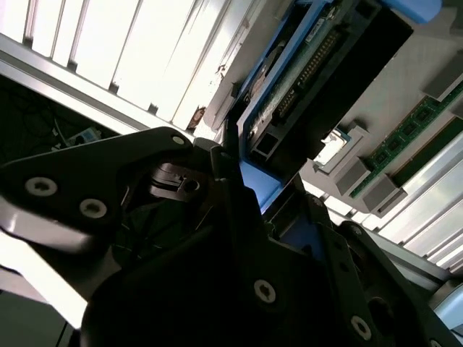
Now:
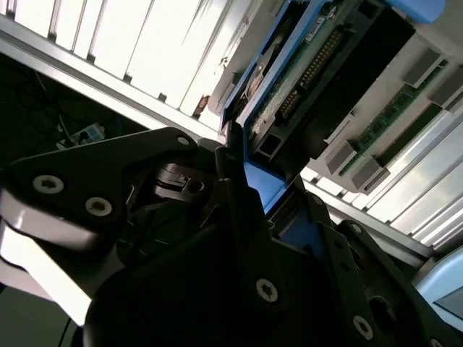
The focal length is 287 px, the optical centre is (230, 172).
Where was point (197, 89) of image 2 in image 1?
[192, 99]
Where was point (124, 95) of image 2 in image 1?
[110, 106]
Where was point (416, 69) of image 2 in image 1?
[440, 79]
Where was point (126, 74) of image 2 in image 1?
[112, 83]
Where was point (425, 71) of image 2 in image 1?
[451, 82]
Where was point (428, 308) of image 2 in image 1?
on the gripper
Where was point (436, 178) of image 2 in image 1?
[457, 197]
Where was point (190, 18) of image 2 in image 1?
[184, 20]
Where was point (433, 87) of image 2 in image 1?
[459, 100]
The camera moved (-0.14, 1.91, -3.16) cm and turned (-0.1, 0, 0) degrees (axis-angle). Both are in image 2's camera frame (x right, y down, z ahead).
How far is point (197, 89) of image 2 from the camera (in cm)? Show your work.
Same point in image 1: (192, 99)
Lens distortion: small
Corrected for the turn = (192, 99) rotated by (0.1, 0, 0) degrees = (192, 98)
Disparity in y = 98 - 89 = 9 px, too small to triangulate
Estimated depth ≈ 29.7 cm
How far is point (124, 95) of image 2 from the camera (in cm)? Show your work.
Same point in image 1: (110, 106)
Lens distortion: small
Corrected for the turn = (110, 106) rotated by (0.1, 0, 0) degrees = (110, 105)
Disparity in x = 110 - 124 = -14 px
Pixels from centre = 110 - 230 = -120 px
Depth = (focal length × move right - pixels from centre × move ahead) / disparity = (287 × (-0.14) - (-120) × (-3.16)) / (-14) = (-40.18 - 379.2) / (-14) = -419.38 / (-14) = 30.0 cm
